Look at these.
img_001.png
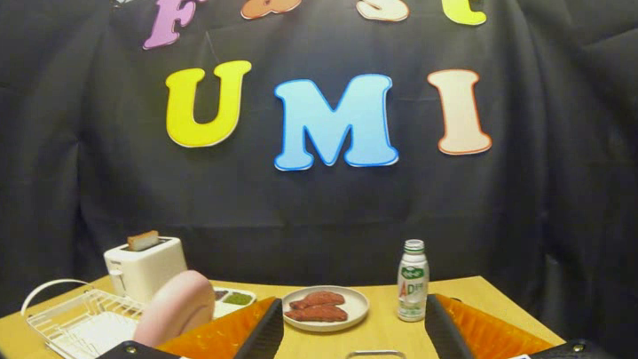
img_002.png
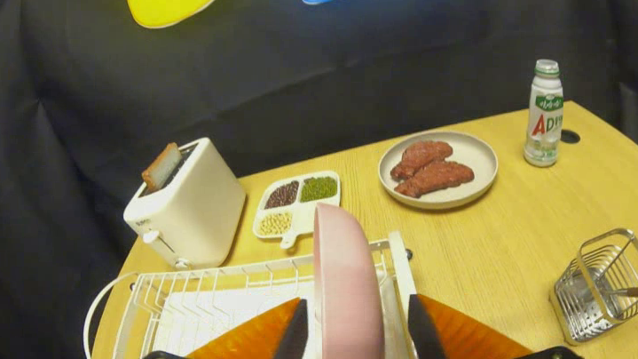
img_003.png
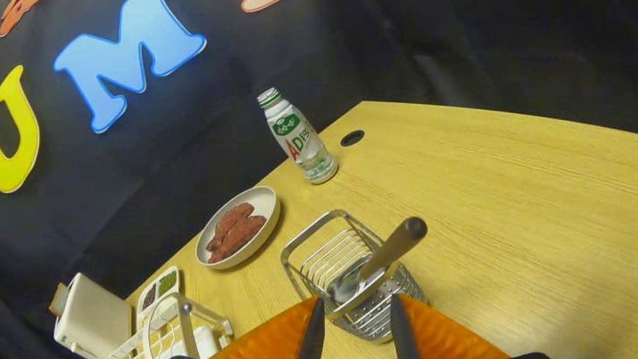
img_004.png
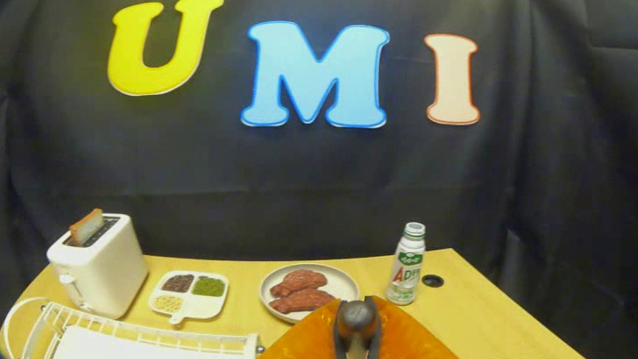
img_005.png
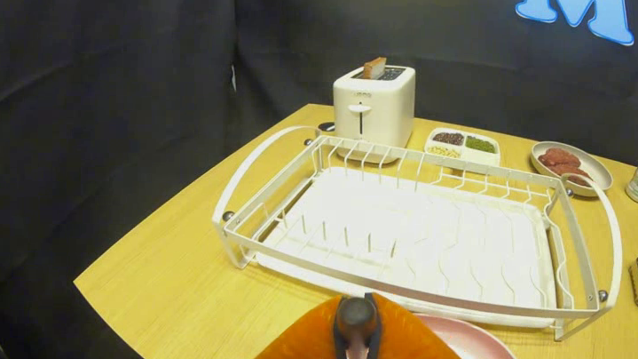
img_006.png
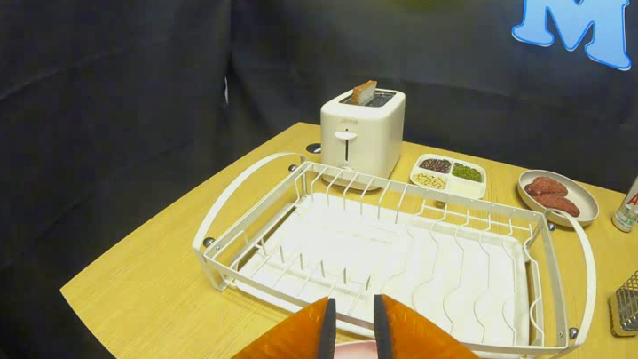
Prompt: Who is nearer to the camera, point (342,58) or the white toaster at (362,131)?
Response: The white toaster at (362,131)

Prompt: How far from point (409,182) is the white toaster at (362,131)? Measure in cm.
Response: 17.6 cm

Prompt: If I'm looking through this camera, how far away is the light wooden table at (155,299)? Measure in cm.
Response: 29.5 cm

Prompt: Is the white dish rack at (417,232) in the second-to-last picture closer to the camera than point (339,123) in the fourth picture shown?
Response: Yes

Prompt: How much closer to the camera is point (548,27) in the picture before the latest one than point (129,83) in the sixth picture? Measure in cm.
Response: 17.6 cm

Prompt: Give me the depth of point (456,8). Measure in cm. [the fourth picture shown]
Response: 66.5 cm

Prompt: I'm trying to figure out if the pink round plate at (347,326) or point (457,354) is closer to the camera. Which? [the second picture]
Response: Point (457,354)

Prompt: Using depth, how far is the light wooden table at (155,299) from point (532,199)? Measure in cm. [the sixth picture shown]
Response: 63.9 cm

